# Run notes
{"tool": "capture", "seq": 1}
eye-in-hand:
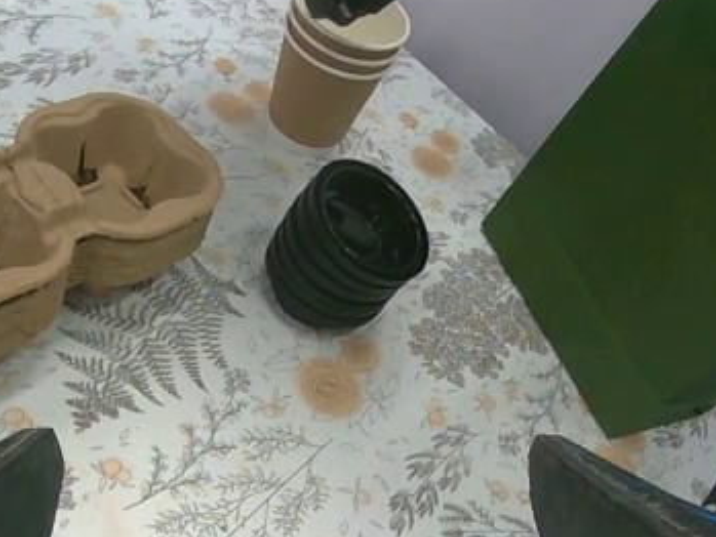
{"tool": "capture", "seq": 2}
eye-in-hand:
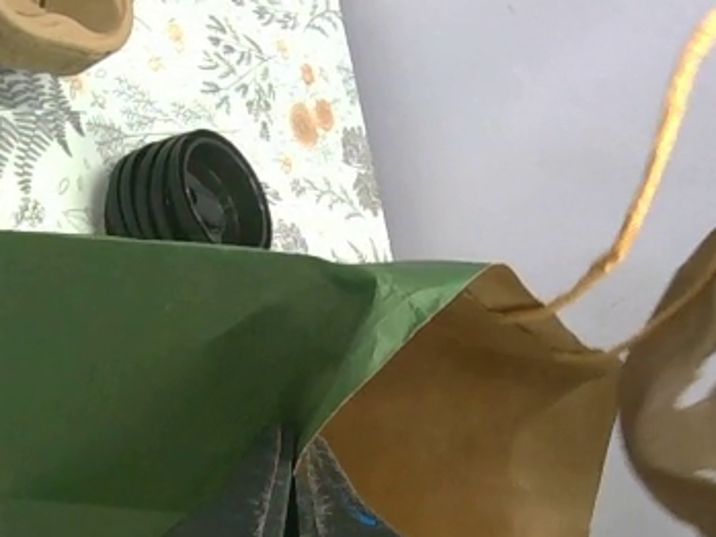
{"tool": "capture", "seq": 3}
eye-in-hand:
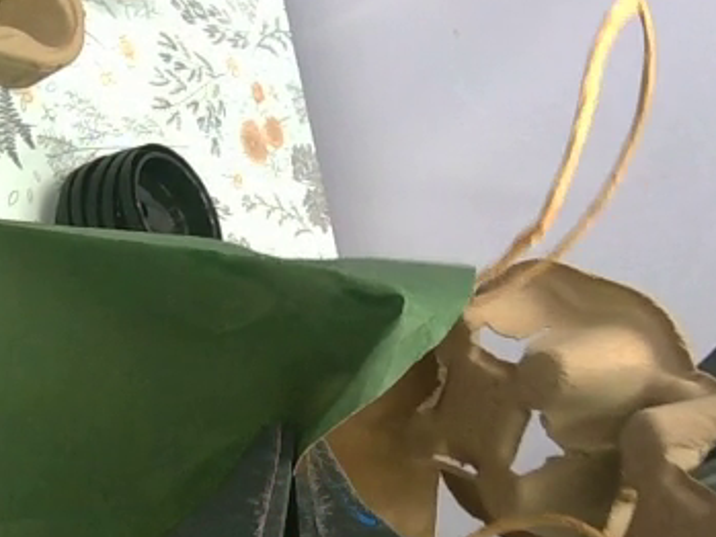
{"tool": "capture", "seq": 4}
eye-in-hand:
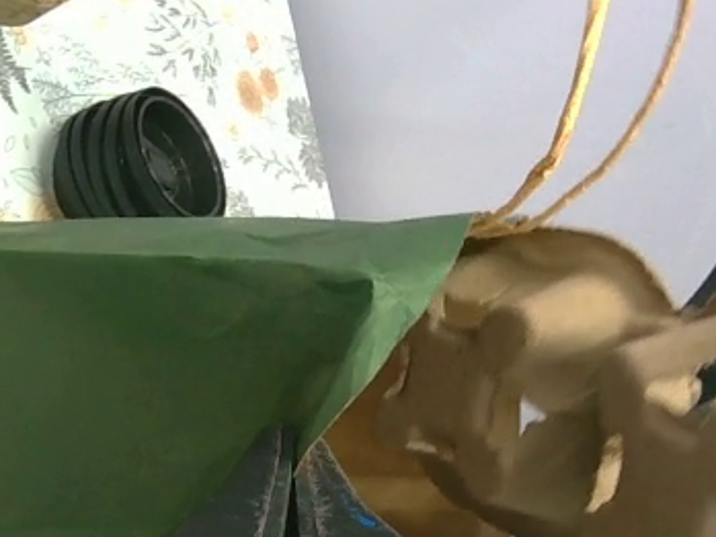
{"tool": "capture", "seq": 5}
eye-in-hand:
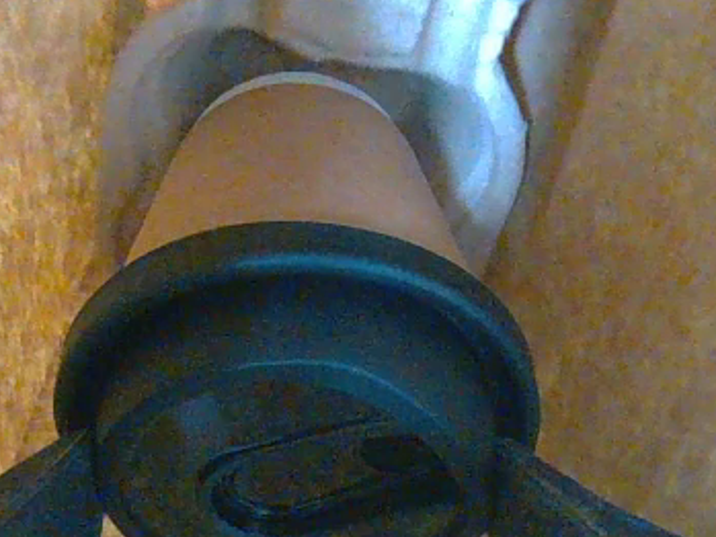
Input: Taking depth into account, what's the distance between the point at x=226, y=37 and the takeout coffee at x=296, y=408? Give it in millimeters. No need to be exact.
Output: 226
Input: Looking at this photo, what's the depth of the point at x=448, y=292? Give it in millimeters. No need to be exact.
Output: 176
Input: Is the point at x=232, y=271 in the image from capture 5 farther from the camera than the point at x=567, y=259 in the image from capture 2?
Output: no
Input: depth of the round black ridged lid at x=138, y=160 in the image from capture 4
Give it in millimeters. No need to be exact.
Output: 449
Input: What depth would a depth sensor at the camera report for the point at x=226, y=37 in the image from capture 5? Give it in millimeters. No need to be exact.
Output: 354
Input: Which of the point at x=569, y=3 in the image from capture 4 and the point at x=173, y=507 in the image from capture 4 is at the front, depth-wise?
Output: point at x=173, y=507 in the image from capture 4
